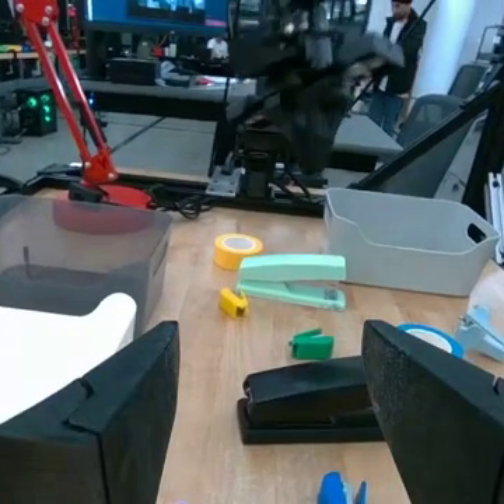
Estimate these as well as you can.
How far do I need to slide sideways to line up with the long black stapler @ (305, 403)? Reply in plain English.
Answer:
I'd say 42mm to the right.
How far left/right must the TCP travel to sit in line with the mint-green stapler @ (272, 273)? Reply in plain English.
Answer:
36mm to the right, more or less.
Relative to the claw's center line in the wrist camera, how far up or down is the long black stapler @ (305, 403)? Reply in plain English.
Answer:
The long black stapler @ (305, 403) is 142mm down.
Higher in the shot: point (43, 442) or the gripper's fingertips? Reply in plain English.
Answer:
In the shot, the gripper's fingertips appear higher than point (43, 442).
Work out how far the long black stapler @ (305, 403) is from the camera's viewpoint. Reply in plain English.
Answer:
Roughly 305mm.
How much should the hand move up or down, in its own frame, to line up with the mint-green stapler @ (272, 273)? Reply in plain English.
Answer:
The gripper should go 126mm down.
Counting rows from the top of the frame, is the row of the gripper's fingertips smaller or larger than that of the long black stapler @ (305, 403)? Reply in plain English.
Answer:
The row number is smaller for the gripper's fingertips.
